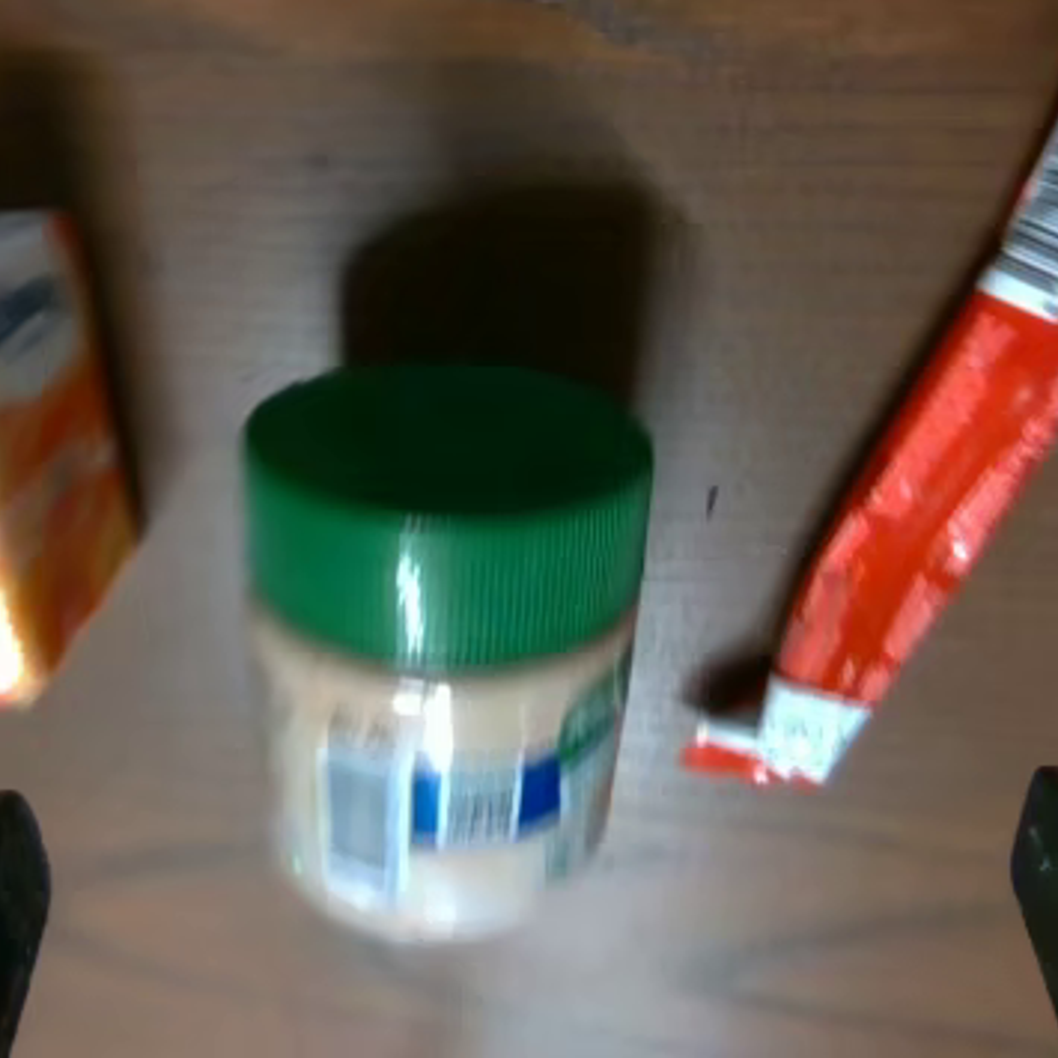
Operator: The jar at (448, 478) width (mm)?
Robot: Approximately 58mm
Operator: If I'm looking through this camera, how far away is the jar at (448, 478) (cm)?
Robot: Approximately 13.9cm
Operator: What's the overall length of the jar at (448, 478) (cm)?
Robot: Approximately 9.7cm
